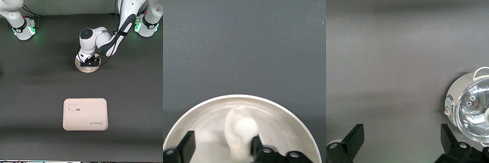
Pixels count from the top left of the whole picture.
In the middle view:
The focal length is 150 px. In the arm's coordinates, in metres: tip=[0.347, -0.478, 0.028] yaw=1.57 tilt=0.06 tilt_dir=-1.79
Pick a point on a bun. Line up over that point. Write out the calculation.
Bun: pixel (240, 138)
Going straight down, the gripper lands at: (225, 133)
Gap right in the picture ≈ 0.020 m
Gap up in the picture ≈ 0.013 m, ignoring height (the point only appears below the landing spot because of the viewpoint)
Picture right, in the arm's axes = (cos(yaw), sin(yaw)) = (cos(1.57), sin(1.57)) = (0.001, 1.000)
Picture up, in the arm's axes = (-sin(yaw), cos(yaw)) = (-1.000, 0.001)
Move = gap right * picture right + gap up * picture up = 0.020 * (0.001, 1.000) + 0.013 * (-1.000, 0.001) = (-0.013, 0.020) m
Goal = tip + move = (0.347, -0.478) + (-0.013, 0.020) = (0.334, -0.458) m
Length of the move = sqrt((-0.013)^2 + 0.020^2) = 0.024 m
Lined up to begin with (within 0.02 m)? 0.024 >= 0.02, so no
